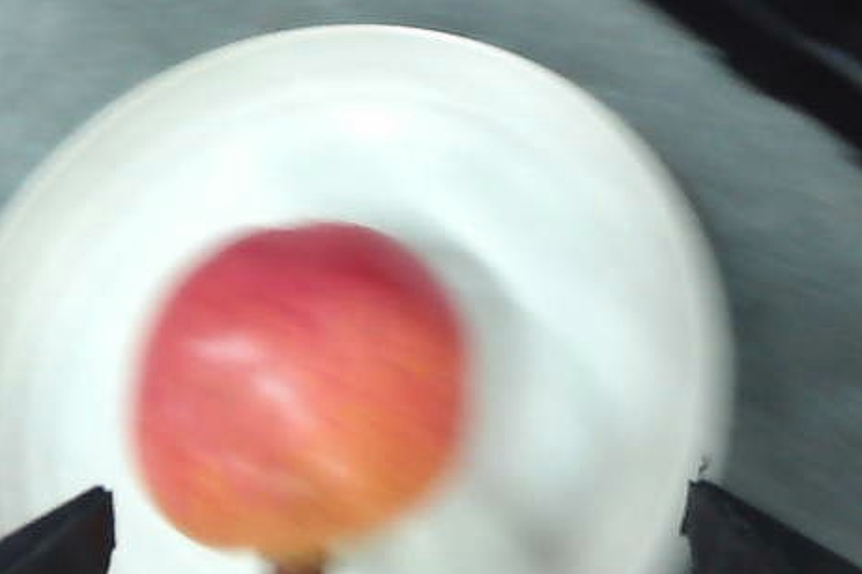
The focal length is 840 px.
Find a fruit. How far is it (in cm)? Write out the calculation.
Location: (300, 391)
Endpoints: (169, 519), (423, 265)
Span in the image = sqrt((423 - 169)^2 + (519 - 265)^2) = 359 px
Real span ≈ 8.3 cm
Depth = focal length * real span / span in the image = 840 * 8.3 / 359 = 19.4 cm
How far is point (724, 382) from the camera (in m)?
0.218
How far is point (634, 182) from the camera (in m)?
0.240
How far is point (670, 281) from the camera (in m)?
0.229
